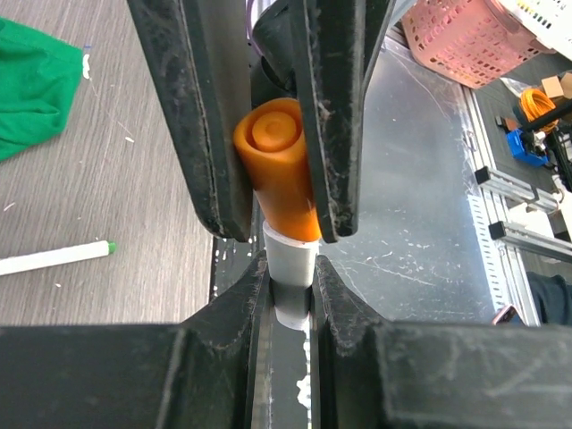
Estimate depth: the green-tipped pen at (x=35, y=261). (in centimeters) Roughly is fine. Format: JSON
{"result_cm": 31}

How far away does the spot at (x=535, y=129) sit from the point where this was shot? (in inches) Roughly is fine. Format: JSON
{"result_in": 114}

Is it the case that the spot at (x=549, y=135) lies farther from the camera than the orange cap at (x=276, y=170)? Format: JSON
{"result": true}

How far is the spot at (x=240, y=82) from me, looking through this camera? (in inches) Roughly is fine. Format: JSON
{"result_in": 3}

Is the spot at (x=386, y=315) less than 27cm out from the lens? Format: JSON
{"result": false}

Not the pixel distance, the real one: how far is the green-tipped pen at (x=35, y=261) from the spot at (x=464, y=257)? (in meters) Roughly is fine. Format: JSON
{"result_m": 0.57}

